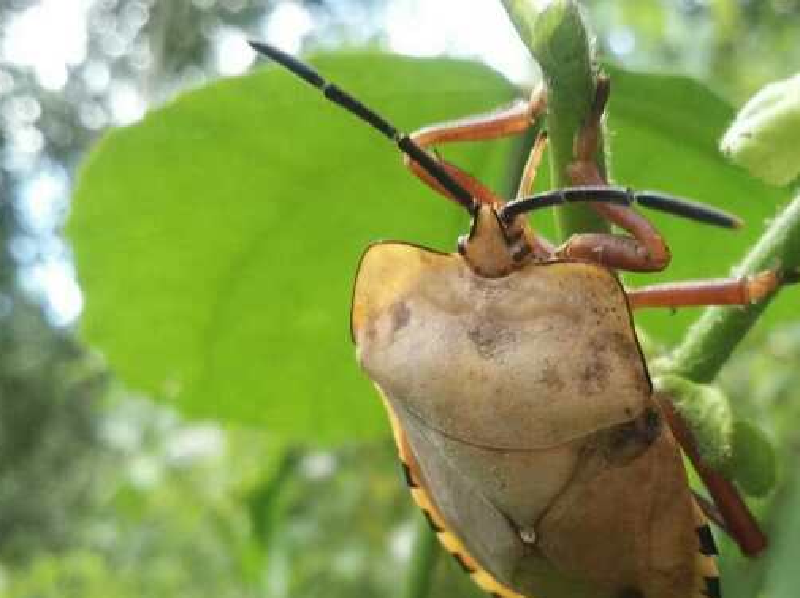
Along the viewing direction, how far away is the stink bug @ column 547, row 394? [centimetres]
Answer:
10.3cm
Range to the green leaf @ column 303, row 212? [centimetres]
Answer:
11.8cm
Let's figure out how wide the green leaf @ column 303, row 212 is. [centimetres]
Answer:
2.3cm
